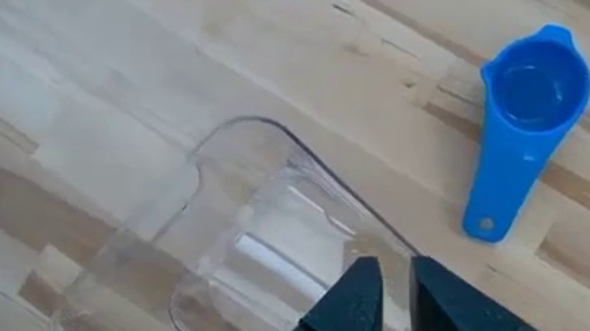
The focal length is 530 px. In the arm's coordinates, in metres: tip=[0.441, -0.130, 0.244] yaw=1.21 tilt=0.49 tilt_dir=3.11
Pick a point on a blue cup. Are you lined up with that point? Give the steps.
Blue cup: at (537, 77)
Where the gripper would land: (428, 252)
Error right in the image ≈ 0.069 m
Error up in the image ≈ 0.111 m
Image right, in the arm's axes = (cos(yaw), sin(yaw)) = (cos(1.21), sin(1.21)) = (0.353, 0.936)
Image up, in the arm's axes = (-sin(yaw), cos(yaw)) = (-0.936, 0.353)
Move = error right * image right + error up * image up = 0.069 * (0.353, 0.936) + 0.111 * (-0.936, 0.353) = (-0.080, 0.104) m
Goal = tip + move = (0.441, -0.130) + (-0.080, 0.104) = (0.361, -0.026) m
Distance to move = sqrt((-0.080)^2 + 0.104^2) = 0.131 m
Lined up (within 0.02 m)? 0.131 >= 0.02, so no
